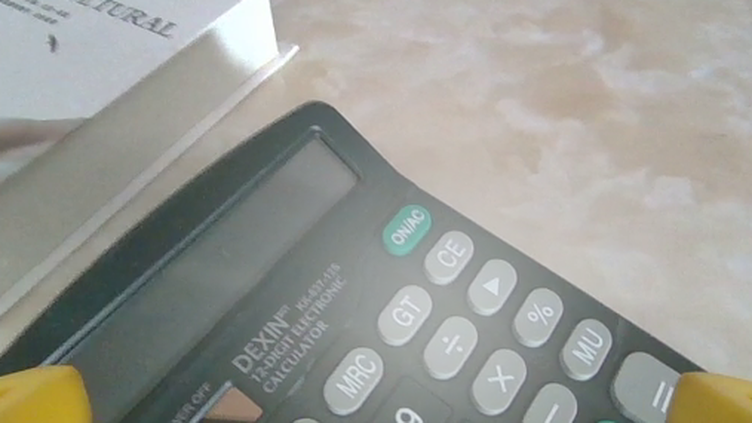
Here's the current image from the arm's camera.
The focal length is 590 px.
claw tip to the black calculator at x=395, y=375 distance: 0.049 meters.
